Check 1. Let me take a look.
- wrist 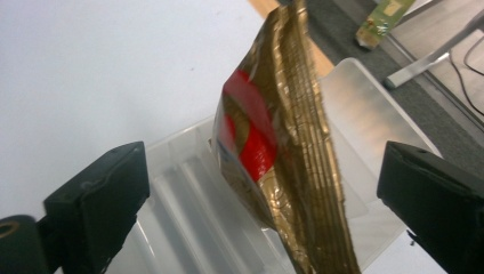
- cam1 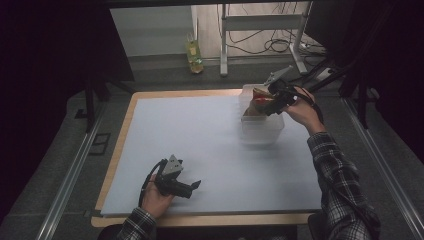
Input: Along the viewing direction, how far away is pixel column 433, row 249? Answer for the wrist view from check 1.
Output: About 70 mm.
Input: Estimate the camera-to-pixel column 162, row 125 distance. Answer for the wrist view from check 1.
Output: About 258 mm.
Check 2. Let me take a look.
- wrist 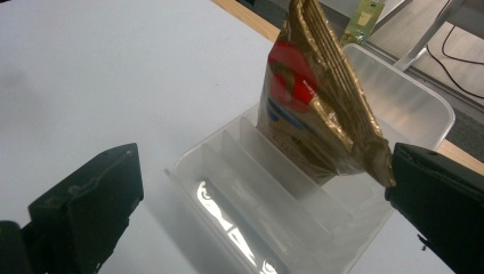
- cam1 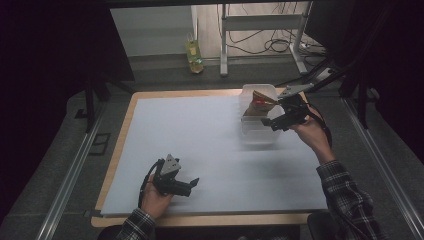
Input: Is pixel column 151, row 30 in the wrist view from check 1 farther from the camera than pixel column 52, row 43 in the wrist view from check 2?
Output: No.
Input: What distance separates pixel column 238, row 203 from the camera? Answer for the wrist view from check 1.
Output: About 236 mm.
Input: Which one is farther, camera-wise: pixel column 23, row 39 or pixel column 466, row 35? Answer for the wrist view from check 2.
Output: Pixel column 466, row 35.
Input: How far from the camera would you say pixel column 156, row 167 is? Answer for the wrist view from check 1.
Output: About 215 mm.
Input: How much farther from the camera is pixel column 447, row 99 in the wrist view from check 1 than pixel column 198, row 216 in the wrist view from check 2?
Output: 951 mm.
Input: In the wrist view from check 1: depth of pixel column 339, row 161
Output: About 279 mm.
